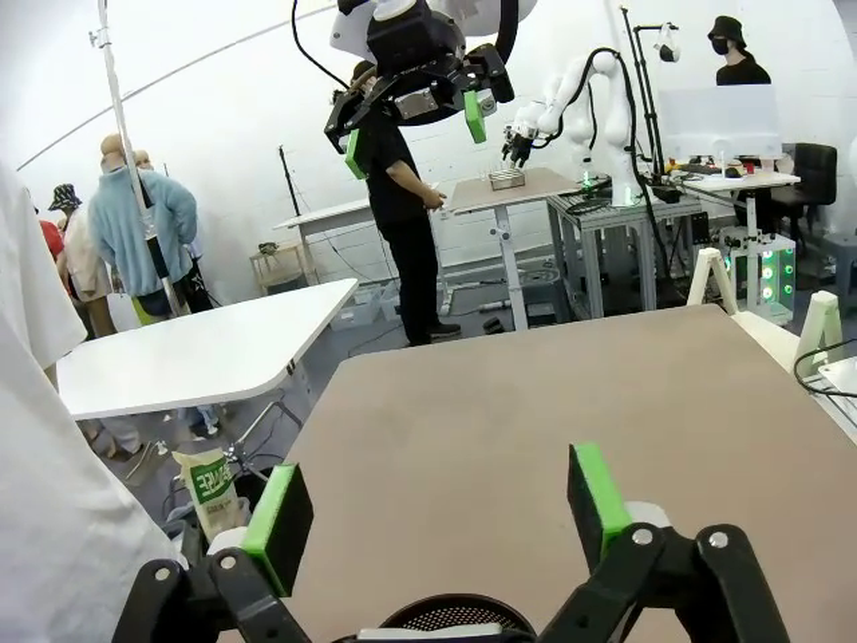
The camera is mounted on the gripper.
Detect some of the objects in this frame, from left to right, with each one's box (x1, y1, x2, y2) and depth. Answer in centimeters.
1. black bucket hat: [48, 184, 82, 210], 257.9 cm
2. clothed mannequin: [50, 184, 116, 338], 279.8 cm
3. white folding table: [58, 279, 358, 421], 94.4 cm
4. clothed mannequin: [90, 134, 197, 319], 212.4 cm
5. white green plastic bag: [173, 449, 245, 543], 154.8 cm
6. wooden stool: [250, 241, 309, 296], 406.2 cm
7. white folding table: [273, 198, 453, 315], 368.2 cm
8. black mesh basket: [382, 595, 536, 638], 22.0 cm
9. white folding table: [447, 167, 578, 331], 239.8 cm
10. metal box: [489, 169, 525, 192], 233.8 cm
11. white monitor: [659, 86, 782, 159], 192.5 cm
12. white folding table: [676, 171, 801, 312], 193.2 cm
13. clothed mannequin: [708, 16, 771, 86], 198.4 cm
14. black office chair: [771, 143, 838, 245], 222.4 cm

